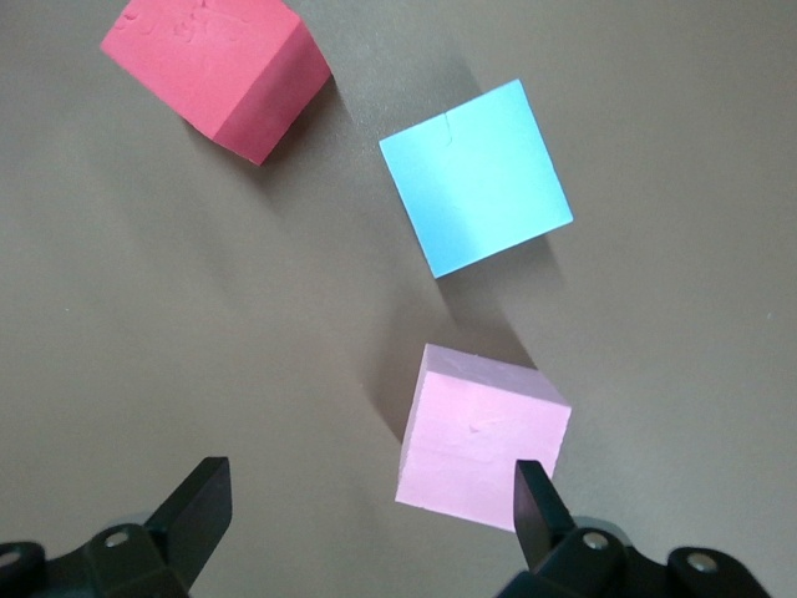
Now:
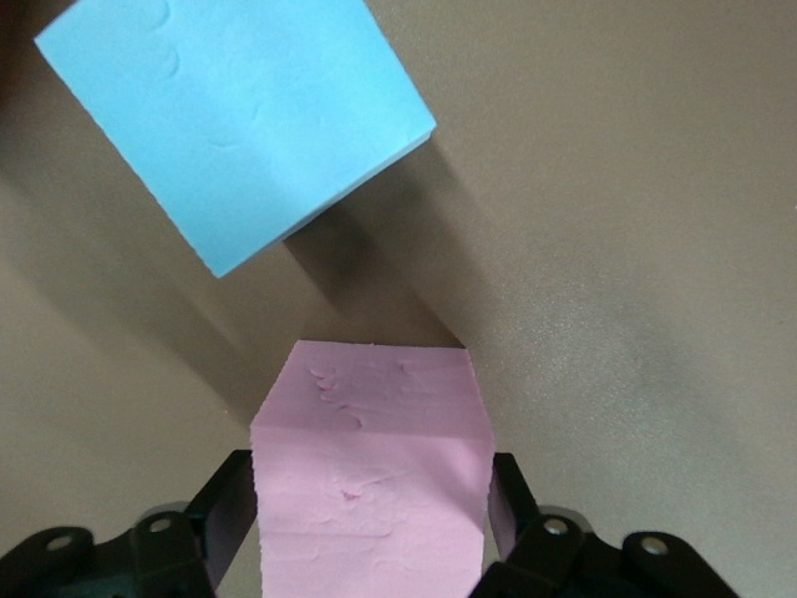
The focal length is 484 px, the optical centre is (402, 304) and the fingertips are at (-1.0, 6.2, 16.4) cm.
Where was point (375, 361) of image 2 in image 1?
[482, 363]
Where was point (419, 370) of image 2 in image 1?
[512, 372]
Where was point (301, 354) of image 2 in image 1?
[433, 350]
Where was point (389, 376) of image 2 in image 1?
[494, 371]
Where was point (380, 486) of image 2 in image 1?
[494, 426]
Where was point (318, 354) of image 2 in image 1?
[444, 352]
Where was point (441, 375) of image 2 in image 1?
[527, 377]
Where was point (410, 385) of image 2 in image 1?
[510, 377]
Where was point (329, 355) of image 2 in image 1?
[451, 354]
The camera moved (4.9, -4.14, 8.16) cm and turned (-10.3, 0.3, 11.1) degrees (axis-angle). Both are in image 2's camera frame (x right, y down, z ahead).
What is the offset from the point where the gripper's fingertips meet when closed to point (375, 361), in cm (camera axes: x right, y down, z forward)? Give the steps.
Match in image 1: (482, 363)
Lens distortion: small
With the camera's turn undone = (482, 363) rotated by (10.3, -0.3, -11.1) degrees = (481, 260)
Parallax in x = 481 - 375 = 106 px
Pixels from centre = 481 - 402 = 79 px
Depth = (focal length * move right - pixels from centre * move ahead) / parallax = (484 * 4.9 - 79 * 8.16) / 106 = (2371.6 - 644.64) / 106 = 1726.96 / 106 = 16.3 cm
Right of the camera = (x - centre x) * depth / focal length = (375 - 402) * 16.3 / 484 = -0.9 cm
Down from the camera = (y - centre y) * depth / focal length = (361 - 304) * 16.3 / 484 = 1.9 cm
Offset = (right, down, depth) - fingertips = (-0.9, 1.9, 16.3) - (-1.0, 6.2, 16.4) = (0.1, -4.3, -0.1) cm
If I closed now, would that point be between the fingertips? no
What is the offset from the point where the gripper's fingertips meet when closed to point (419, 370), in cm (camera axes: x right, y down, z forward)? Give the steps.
Match in image 1: (512, 372)
Lens distortion: small
With the camera's turn undone = (512, 372) rotated by (10.3, -0.3, -11.1) degrees = (511, 263)
Parallax in y = 263 - 370 = -107 px
Pixels from centre = 263 - 304 = -41 px
Depth = (focal length * move down - pixels from centre * move ahead) / parallax = (484 * (-4.14) - (-41) * 8.16) / (-107) = (-2003.76 - (-334.56)) / (-107) = -1669.2 / (-107) = 15.6 cm
Right of the camera = (x - centre x) * depth / focal length = (419 - 402) * 15.6 / 484 = 0.5 cm
Down from the camera = (y - centre y) * depth / focal length = (370 - 304) * 15.6 / 484 = 2.1 cm
Offset = (right, down, depth) - fingertips = (0.5, 2.1, 15.6) - (-1.0, 6.2, 16.4) = (1.5, -4.1, -0.8) cm
If I closed now, would that point be between the fingertips? no
